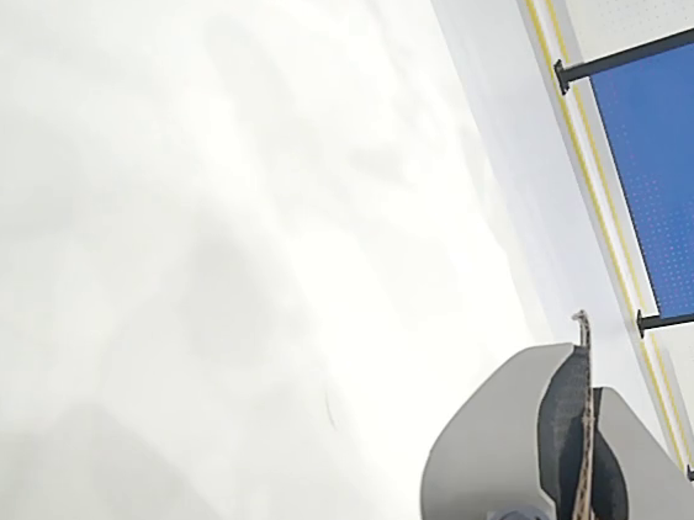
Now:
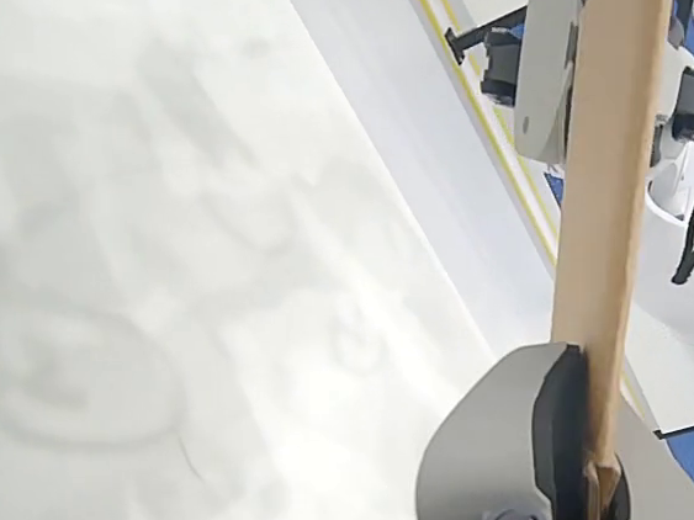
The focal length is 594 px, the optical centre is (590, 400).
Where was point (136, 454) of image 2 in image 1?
[293, 398]
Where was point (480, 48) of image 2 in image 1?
[584, 82]
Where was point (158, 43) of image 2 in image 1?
[347, 76]
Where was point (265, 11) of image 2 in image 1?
[426, 52]
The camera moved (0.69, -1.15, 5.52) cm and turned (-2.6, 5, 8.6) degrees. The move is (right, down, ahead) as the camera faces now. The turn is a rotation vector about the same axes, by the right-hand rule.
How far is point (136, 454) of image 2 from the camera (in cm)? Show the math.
In image 1: (293, 398)
Lens distortion: too large to triangulate
Estimated depth ≈ 23.8 cm
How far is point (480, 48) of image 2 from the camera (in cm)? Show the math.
In image 1: (584, 82)
Lens distortion: too large to triangulate
Estimated depth ≈ 262.6 cm
